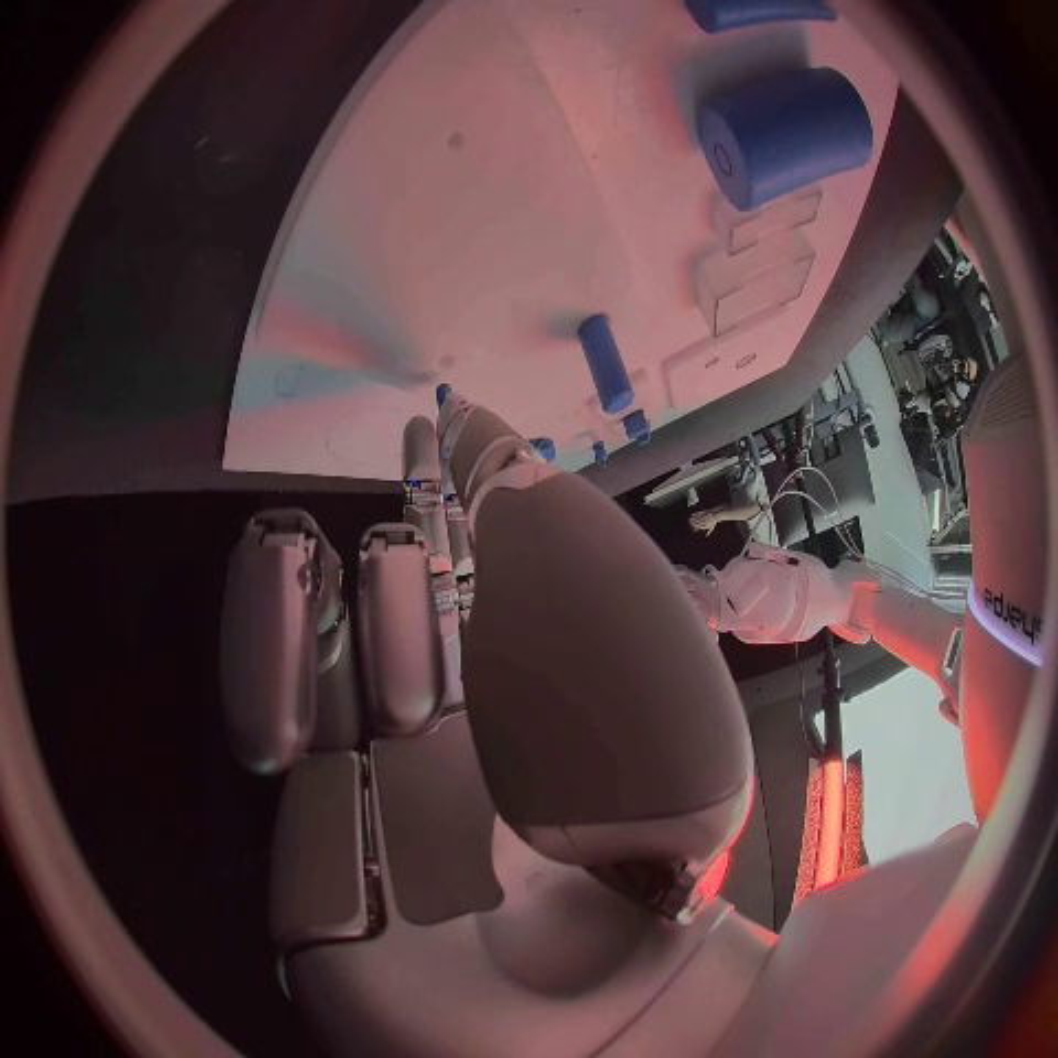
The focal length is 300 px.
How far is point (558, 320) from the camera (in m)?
0.142
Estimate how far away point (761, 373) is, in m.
0.268
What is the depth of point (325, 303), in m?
0.087
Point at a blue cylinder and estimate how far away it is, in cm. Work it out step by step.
Position in the image: (611, 380)
Opposite edges: (590, 317), (621, 409)
Span in pixels = sqrt((621 - 590)^2 + (409 - 317)^2) = 97 px
Actual span ≈ 4.1 cm
Depth = focal length * actual span / span in pixels = 300 * 4.1 / 97 = 12.7 cm
